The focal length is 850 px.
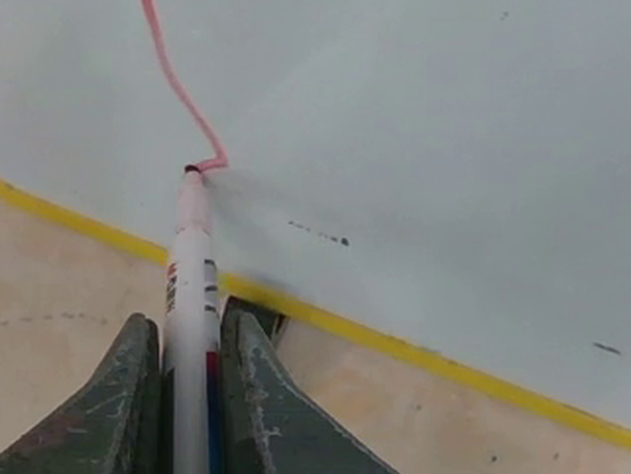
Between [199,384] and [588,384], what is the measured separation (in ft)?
0.391

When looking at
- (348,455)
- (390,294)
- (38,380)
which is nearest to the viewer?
(348,455)

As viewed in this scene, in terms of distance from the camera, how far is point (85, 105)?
198mm

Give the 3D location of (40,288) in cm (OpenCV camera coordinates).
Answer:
(-8.0, 1.5, 24.0)

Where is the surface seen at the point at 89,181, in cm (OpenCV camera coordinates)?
(-5.8, -1.4, 21.2)

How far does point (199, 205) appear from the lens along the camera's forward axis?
182 millimetres

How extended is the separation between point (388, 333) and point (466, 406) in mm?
40

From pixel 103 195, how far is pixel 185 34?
5.5 centimetres

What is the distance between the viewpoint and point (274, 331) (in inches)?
9.36

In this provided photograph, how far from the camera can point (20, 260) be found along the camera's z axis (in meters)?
0.242

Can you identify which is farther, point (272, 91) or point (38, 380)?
point (38, 380)

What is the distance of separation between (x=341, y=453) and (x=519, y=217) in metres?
0.107

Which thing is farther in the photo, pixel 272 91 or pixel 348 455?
pixel 272 91

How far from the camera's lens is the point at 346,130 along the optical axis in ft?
0.599

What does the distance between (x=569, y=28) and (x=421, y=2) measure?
27 millimetres

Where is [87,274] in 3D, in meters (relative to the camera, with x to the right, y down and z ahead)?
(-0.067, 0.011, 0.242)

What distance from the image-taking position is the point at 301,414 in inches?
3.97

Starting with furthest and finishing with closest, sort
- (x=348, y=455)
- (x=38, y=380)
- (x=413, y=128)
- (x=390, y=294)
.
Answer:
(x=38, y=380) > (x=390, y=294) > (x=413, y=128) > (x=348, y=455)

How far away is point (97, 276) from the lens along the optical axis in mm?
242

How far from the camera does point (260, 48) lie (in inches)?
6.92

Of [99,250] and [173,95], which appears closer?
[173,95]

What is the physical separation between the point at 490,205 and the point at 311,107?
4.3 centimetres

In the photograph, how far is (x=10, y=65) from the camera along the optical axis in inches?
7.73
